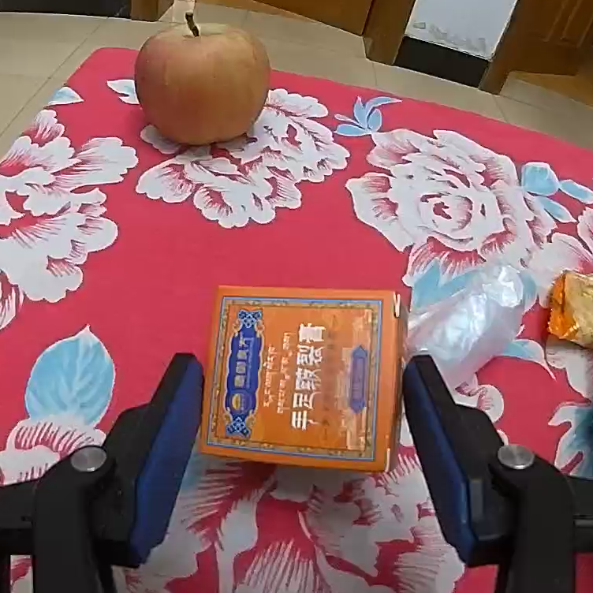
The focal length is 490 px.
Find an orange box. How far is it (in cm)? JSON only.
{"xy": [303, 378], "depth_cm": 10.6}
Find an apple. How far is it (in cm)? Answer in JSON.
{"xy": [203, 84], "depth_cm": 21.4}
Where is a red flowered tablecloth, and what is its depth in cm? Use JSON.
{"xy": [236, 240], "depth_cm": 21.0}
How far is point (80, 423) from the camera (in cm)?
13.9
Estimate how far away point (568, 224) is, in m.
0.277
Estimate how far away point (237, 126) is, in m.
0.241
